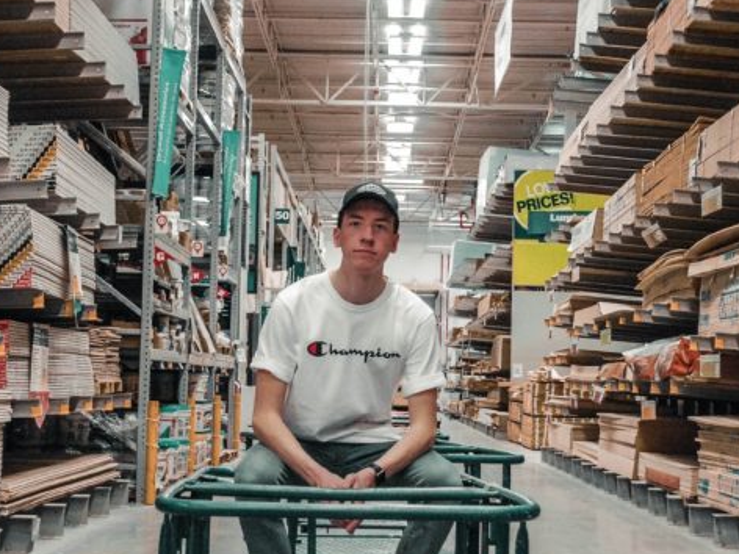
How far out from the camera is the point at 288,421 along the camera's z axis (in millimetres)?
3087

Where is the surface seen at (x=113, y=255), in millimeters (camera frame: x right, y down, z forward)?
(-1815, -150, 6762)

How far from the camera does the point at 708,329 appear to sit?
601 centimetres

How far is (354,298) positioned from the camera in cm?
312

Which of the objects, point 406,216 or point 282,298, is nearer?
point 282,298

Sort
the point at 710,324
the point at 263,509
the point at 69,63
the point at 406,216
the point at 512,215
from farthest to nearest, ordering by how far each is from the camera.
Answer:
1. the point at 406,216
2. the point at 512,215
3. the point at 710,324
4. the point at 69,63
5. the point at 263,509

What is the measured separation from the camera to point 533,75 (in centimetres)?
1937

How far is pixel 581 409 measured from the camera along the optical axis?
33.9ft

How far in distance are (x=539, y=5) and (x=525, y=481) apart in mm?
10046

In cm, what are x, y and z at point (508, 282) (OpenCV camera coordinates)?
(227, 9, 1610)

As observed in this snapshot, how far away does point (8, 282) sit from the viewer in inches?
168

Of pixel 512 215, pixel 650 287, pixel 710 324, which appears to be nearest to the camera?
pixel 710 324

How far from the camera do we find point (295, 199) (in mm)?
18228

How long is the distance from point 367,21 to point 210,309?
894cm

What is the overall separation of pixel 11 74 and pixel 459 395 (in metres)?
19.4

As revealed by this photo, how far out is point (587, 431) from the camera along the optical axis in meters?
9.43

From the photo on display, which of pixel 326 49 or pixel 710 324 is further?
pixel 326 49

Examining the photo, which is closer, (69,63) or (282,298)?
(282,298)

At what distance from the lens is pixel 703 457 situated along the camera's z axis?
5774mm

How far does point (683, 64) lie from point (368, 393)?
165 inches

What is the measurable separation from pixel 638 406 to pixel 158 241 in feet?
16.6

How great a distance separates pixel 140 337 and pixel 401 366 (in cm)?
335

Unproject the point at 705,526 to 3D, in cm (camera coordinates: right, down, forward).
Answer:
(191, 143, 564)
